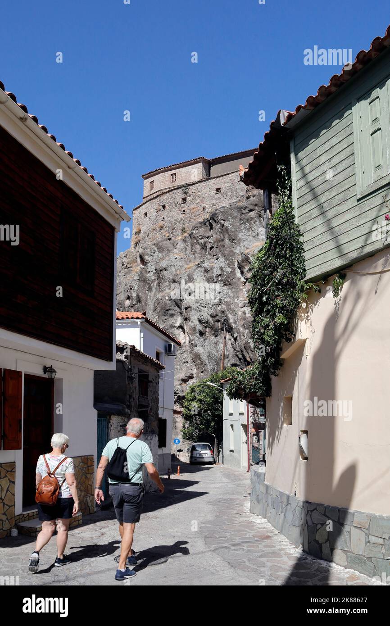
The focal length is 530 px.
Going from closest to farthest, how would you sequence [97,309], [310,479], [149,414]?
[310,479] → [97,309] → [149,414]

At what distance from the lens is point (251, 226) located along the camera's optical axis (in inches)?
1927

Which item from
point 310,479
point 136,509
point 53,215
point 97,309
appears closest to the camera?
point 136,509

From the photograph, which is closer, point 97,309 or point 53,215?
point 53,215

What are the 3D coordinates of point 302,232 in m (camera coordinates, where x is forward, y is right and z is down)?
(8.95, 1.81, -1.35)

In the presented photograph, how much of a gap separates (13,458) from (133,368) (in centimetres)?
870

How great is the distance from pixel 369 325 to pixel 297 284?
1913mm

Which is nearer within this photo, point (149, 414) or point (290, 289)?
point (290, 289)

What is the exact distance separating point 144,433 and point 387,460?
12825 millimetres

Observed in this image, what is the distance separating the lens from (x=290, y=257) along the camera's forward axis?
29.3 feet

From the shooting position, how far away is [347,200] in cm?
776

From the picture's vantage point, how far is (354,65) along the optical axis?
7.46m

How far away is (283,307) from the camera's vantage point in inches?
359

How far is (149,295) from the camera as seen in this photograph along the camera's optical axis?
54.6 m

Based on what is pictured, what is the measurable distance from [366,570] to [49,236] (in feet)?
24.1

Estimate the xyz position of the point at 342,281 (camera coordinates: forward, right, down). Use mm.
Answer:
(7645, 2111, -454)

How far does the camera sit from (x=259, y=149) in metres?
10.2

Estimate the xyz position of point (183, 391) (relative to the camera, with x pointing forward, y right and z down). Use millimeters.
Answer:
(49031, -1054, 7215)

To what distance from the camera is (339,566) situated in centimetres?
695

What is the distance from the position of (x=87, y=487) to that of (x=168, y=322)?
3978 centimetres

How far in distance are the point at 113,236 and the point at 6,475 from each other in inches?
242

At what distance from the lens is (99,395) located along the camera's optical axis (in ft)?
52.9

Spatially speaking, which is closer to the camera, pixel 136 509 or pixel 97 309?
pixel 136 509
